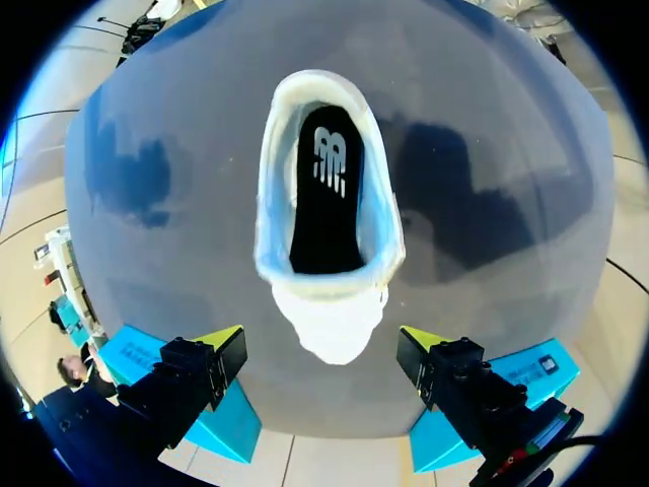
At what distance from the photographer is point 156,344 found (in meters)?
0.338

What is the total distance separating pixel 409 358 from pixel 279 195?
0.135 m

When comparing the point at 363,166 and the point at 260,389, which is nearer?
the point at 363,166

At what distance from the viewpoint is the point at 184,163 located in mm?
223

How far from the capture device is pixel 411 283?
243mm

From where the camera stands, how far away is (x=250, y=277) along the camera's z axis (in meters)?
0.264

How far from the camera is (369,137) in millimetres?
122

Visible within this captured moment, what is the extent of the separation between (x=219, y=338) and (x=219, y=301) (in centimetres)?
23.2

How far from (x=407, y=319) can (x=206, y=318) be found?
307 mm

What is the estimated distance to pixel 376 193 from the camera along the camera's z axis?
13.7cm

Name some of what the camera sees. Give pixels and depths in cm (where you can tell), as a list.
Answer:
- black insole [326,199]: 18.1 cm
- shoe [326,336]

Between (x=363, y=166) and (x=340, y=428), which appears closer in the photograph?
(x=363, y=166)

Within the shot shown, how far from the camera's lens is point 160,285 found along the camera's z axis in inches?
11.65

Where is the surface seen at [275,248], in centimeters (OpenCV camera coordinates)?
(-3.2, 0.0, 14.5)

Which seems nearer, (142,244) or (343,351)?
(343,351)

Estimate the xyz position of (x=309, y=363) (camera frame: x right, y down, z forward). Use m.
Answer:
(-0.021, 0.183, 0.307)

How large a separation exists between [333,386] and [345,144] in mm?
365

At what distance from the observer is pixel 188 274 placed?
0.910ft
